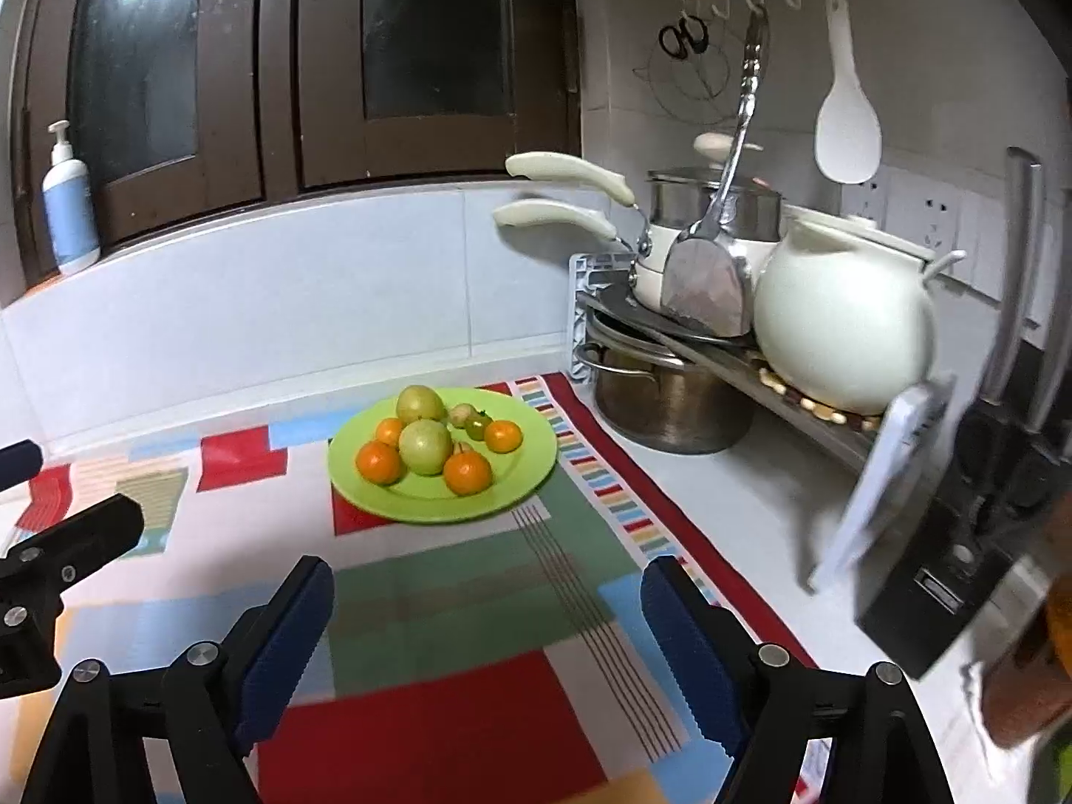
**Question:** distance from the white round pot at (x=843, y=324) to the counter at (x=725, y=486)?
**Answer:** 217 mm

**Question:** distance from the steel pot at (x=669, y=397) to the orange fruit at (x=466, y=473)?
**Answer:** 205 mm

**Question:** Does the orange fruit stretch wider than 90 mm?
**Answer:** No

